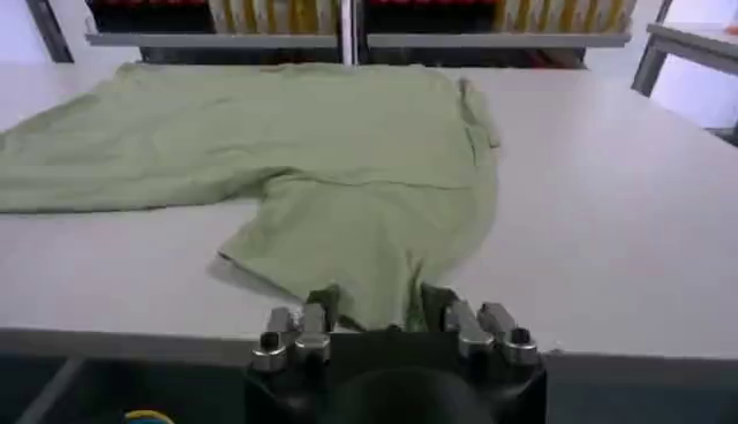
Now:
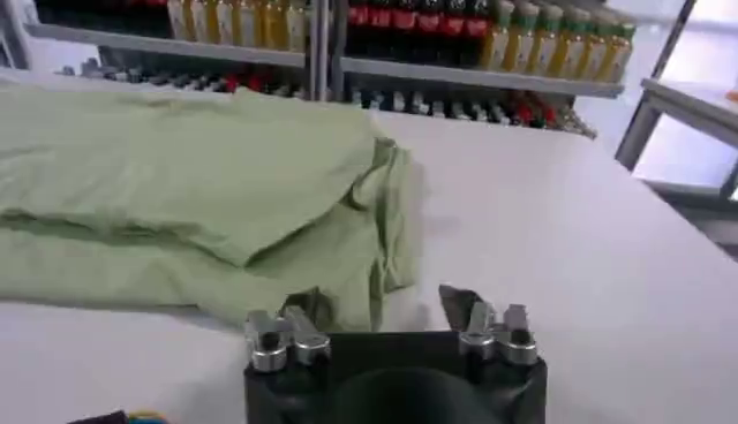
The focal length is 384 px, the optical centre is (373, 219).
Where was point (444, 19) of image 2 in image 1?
out of view
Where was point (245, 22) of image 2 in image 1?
[279, 11]
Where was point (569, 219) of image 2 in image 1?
[591, 125]
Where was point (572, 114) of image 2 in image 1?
[583, 67]
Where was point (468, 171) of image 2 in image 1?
[511, 102]
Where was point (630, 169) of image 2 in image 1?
hidden
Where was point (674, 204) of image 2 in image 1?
hidden
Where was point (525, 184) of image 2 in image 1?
[555, 108]
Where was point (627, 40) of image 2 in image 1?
out of view
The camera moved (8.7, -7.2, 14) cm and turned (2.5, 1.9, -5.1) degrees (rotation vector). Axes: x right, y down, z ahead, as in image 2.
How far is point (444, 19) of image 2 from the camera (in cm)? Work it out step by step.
Same point in image 1: out of view, so can't triangulate
Estimated depth ≈ 112.5 cm
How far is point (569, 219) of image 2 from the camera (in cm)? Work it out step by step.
Same point in image 1: (591, 125)
Lens distortion: small
Corrected for the turn = (591, 125) rotated by (-2.5, -1.9, 5.1) degrees = (579, 163)
Disparity in y = 163 − 219 = -56 px
Pixels from centre = 163 − 219 = -56 px
Depth = (focal length × move down − pixels from centre × move ahead) / disparity = (384 × (-7.2) − (-56) × 14) / (-56) = (-2764.8 − (-784)) / (-56) = -1980.8 / (-56) = 35.4 cm
